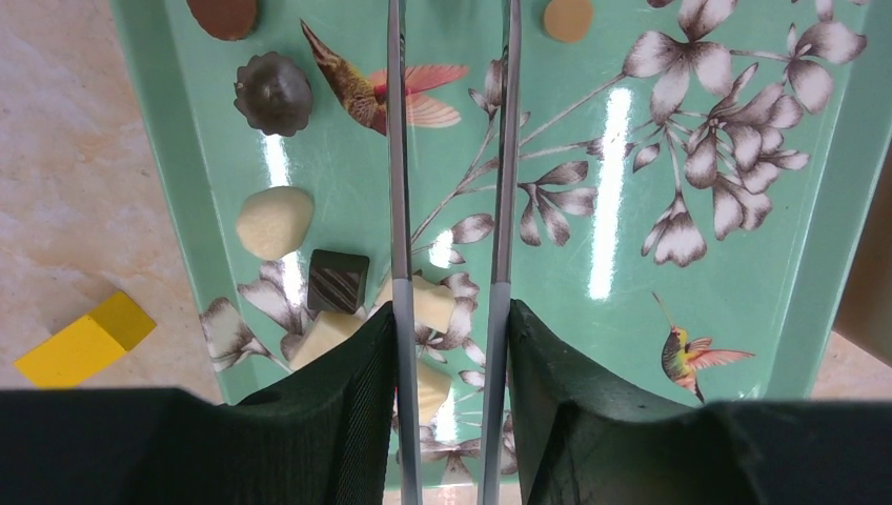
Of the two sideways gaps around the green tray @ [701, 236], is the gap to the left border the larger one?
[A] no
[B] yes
[B] yes
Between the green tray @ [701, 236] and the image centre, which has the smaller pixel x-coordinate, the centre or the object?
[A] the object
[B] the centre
[B] the centre
